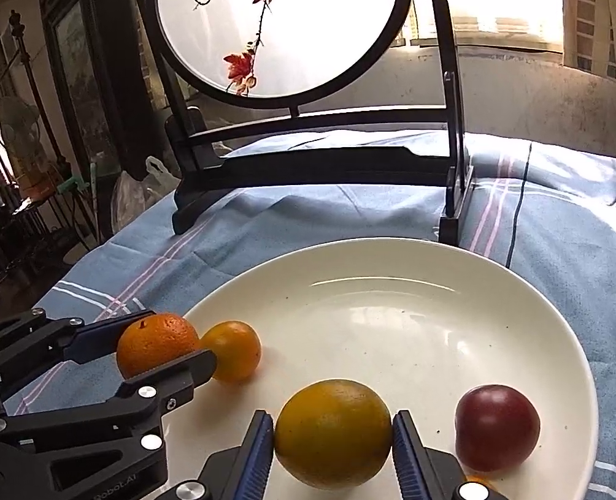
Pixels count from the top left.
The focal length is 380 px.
### the camera and the small smooth orange fruit at [232, 349] more than 30 centimetres apart?
Nope

### How much distance lies between the white plate at [535, 301] and the small smooth orange fruit at [232, 349], point to point? No need to be exact.
18 centimetres

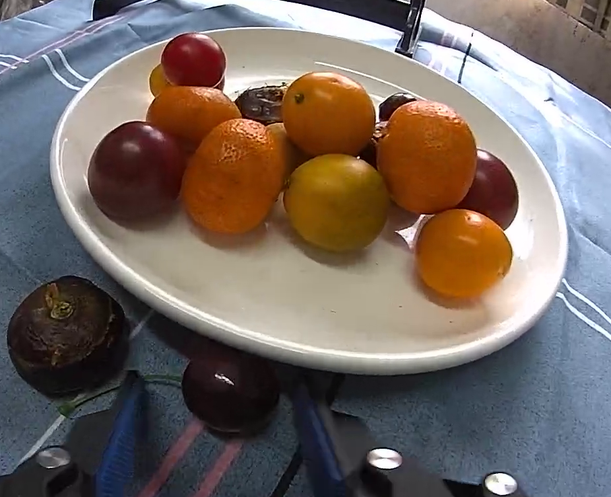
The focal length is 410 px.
### the camera and the dried stem cap at [67, 334] more than 20 centimetres apart?
Nope

### How much distance lies between the red tomato at [194, 60] and the dried stem cap at [67, 334], point to point? No need to be exact.
13 centimetres

